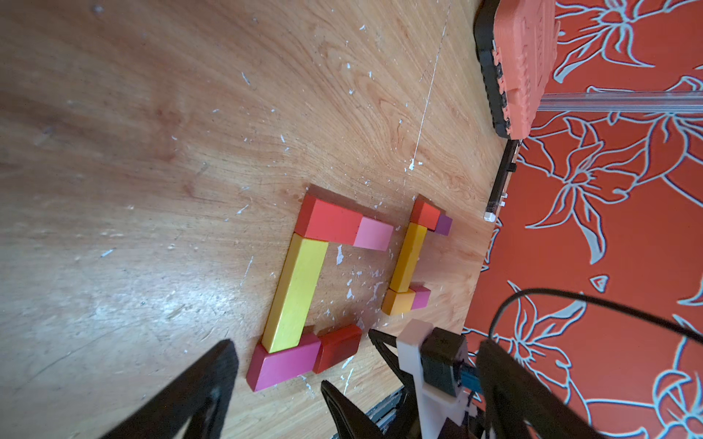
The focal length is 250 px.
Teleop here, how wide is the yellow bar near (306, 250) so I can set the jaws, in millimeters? 31 millimeters
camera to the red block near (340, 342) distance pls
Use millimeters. 262 millimeters
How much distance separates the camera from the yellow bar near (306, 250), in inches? 7.7 inches
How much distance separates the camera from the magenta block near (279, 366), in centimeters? 20.2 centimeters
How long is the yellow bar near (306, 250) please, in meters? 0.089 meters
